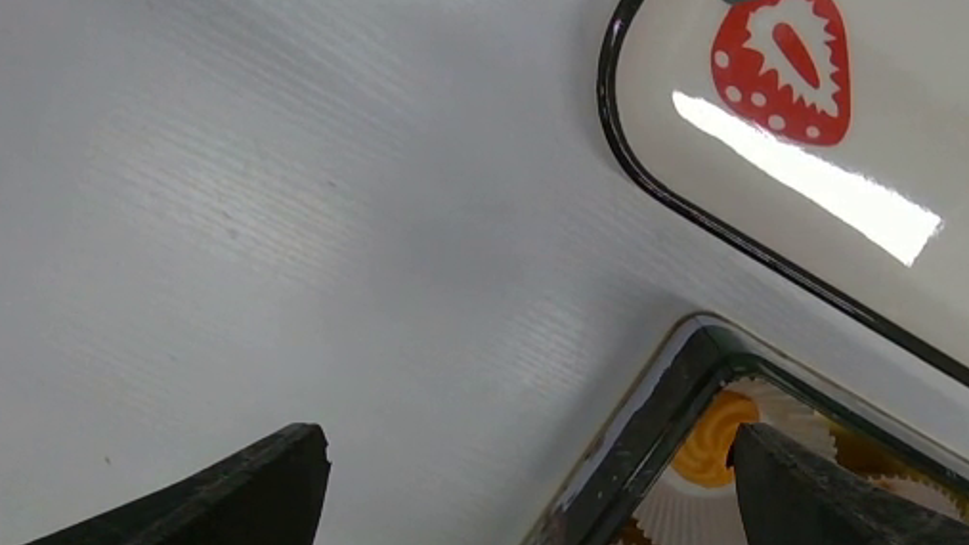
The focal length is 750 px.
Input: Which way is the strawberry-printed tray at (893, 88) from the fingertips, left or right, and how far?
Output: right: 12.3 cm
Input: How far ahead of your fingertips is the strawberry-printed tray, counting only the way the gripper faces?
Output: 15.4 cm
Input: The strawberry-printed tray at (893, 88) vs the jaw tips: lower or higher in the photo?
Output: higher
